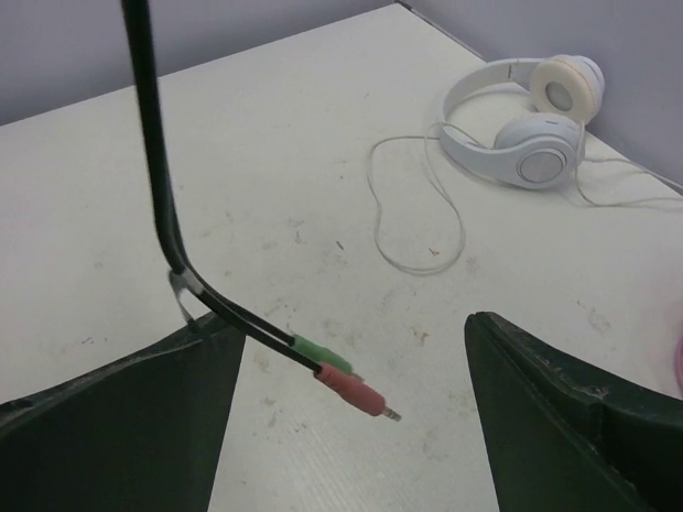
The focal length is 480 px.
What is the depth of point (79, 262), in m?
0.459
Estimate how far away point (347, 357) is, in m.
0.400
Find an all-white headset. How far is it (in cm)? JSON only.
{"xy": [532, 159], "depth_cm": 48.4}
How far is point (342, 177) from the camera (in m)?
0.534
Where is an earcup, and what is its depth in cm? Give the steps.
Position in the image: (568, 82)
Opposite edges: (531, 75), (601, 96)
Span in the image = √((601 − 531)² + (96 − 75)²) = 73 px
Physical span ≈ 8.5 cm
Distance from the camera = focal length × physical span ÷ span in the image = 480 × 8.5 ÷ 73 = 55.9 cm
